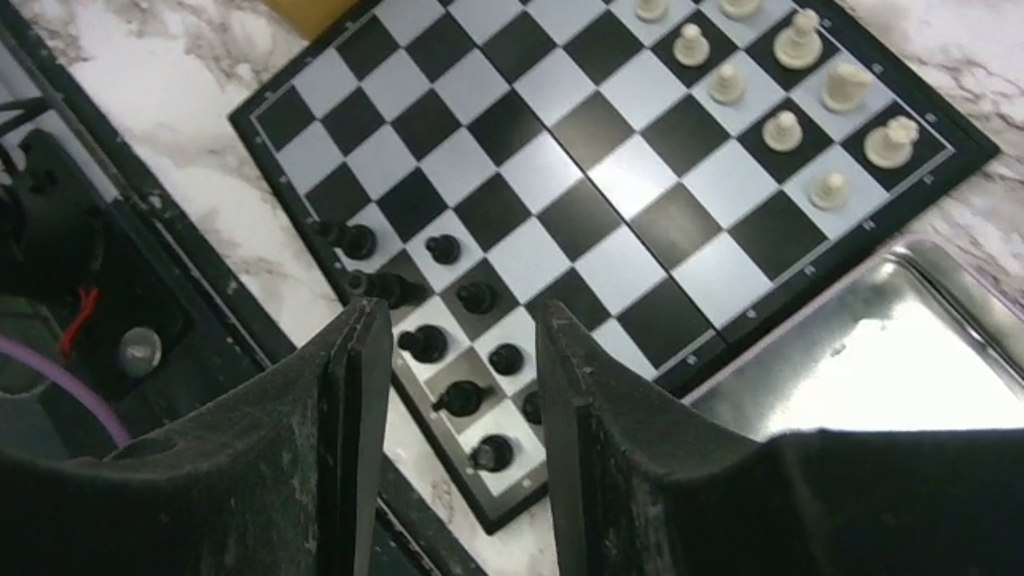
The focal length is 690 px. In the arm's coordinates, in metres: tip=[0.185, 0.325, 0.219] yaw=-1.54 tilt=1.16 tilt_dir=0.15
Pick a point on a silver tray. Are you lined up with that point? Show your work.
Silver tray: at (905, 357)
Going straight down, the gripper lands at: (594, 372)
Error right in the picture ≈ 0.135 m
Error up in the picture ≈ 0.002 m
Picture right, in the arm's axes = (cos(yaw), sin(yaw)) = (cos(-1.54), sin(-1.54)) = (0.031, -1.000)
Picture up, in the arm's axes = (-sin(yaw), cos(yaw)) = (1.000, 0.031)
Move = error right × picture right + error up × picture up = 0.135 × (0.031, -1.000) + 0.002 × (1.000, 0.031) = (0.006, -0.135) m
New position = tip + move = (0.185, 0.325) + (0.006, -0.135) = (0.191, 0.190) m
Length of the move = √(0.006² + (-0.135)²) = 0.135 m
Lined up (within 0.02 m)? 0.135 ≥ 0.02, so no
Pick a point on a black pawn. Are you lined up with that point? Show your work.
Black pawn: at (492, 454)
Going straight down, the gripper lands at: (594, 372)
Error right in the picture ≈ -0.046 m
Error up in the picture ≈ -0.037 m
Picture right, in the arm's axes = (cos(yaw), sin(yaw)) = (cos(-1.54), sin(-1.54)) = (0.031, -1.000)
Picture up, in the arm's axes = (-sin(yaw), cos(yaw)) = (1.000, 0.031)
Move = error right × picture right + error up × picture up = -0.046 × (0.031, -1.000) + (-0.037) × (1.000, 0.031) = (-0.038, 0.045) m
New position = tip + move = (0.185, 0.325) + (-0.038, 0.045) = (0.147, 0.370) m
Length of the move = √((-0.038)² + 0.045²) = 0.059 m
Lined up (within 0.02 m)? 0.059 ≥ 0.02, so no
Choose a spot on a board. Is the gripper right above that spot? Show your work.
Board: at (492, 118)
Going straight down, the gripper lands at: (594, 372)
Error right in the picture ≈ -0.043 m
Error up in the picture ≈ 0.130 m
Picture right, in the arm's axes = (cos(yaw), sin(yaw)) = (cos(-1.54), sin(-1.54)) = (0.031, -1.000)
Picture up, in the arm's axes = (-sin(yaw), cos(yaw)) = (1.000, 0.031)
Move = error right × picture right + error up × picture up = -0.043 × (0.031, -1.000) + 0.130 × (1.000, 0.031) = (0.129, 0.047) m
New position = tip + move = (0.185, 0.325) + (0.129, 0.047) = (0.314, 0.372) m
Length of the move = √(0.129² + 0.047²) = 0.137 m
Lined up (within 0.02 m)? 0.137 ≥ 0.02, so no
